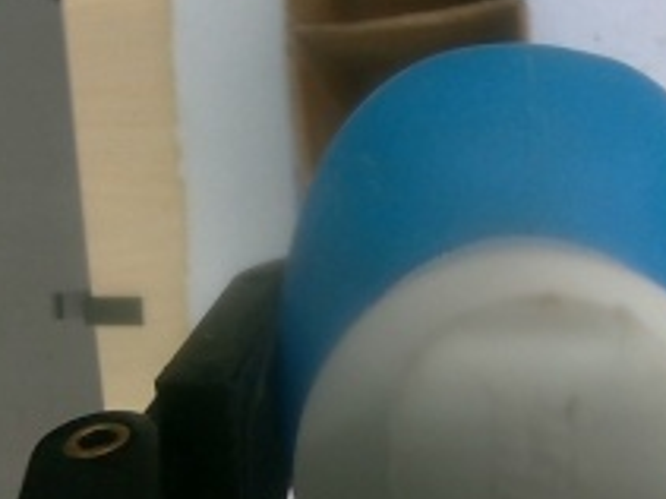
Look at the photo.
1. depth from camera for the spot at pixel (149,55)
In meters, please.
0.483m
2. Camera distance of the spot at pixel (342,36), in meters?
0.277m
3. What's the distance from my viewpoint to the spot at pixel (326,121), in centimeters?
29.1cm
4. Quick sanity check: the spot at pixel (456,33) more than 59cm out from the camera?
No
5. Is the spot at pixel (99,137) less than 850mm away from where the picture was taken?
Yes
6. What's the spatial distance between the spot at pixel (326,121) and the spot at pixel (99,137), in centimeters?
26.1cm
